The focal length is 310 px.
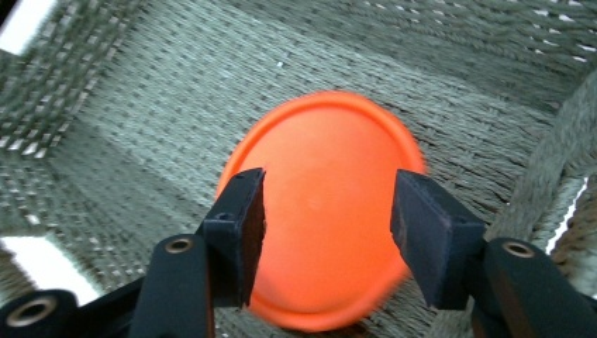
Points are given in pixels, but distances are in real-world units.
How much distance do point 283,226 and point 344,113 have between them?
0.09 meters

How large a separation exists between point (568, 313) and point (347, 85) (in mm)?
200

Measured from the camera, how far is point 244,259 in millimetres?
75

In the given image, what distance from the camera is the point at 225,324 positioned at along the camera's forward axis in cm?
21.6

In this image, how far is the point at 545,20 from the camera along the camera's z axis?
16.3 cm

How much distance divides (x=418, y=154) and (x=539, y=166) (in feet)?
0.19

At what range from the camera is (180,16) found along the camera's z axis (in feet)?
0.99

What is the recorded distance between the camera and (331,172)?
0.658 feet

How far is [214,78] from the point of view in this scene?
271 mm

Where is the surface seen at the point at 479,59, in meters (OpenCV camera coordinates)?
(0.121, -0.073, 0.202)

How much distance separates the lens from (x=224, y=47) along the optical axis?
0.904 ft

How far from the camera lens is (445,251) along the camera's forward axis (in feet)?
0.23

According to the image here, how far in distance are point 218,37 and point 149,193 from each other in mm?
154

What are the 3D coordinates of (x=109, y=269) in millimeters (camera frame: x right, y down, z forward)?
(-123, 66, 197)

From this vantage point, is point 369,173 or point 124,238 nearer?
point 369,173

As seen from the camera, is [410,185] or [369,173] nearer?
[410,185]

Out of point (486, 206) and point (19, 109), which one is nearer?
point (486, 206)

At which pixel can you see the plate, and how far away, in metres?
(320, 231), 0.193 metres
